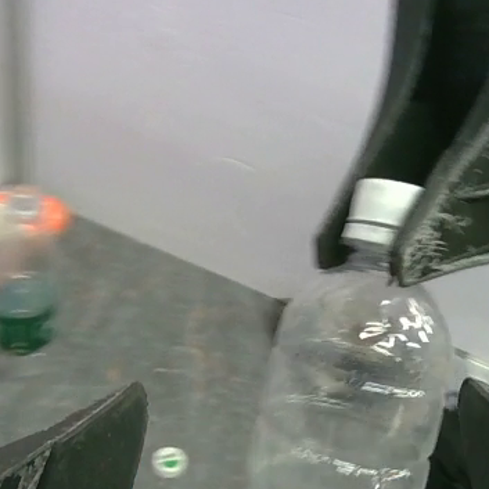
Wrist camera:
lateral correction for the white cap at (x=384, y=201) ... Right
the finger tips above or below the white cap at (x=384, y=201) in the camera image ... Below
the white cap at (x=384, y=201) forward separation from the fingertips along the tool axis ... 0.063 meters
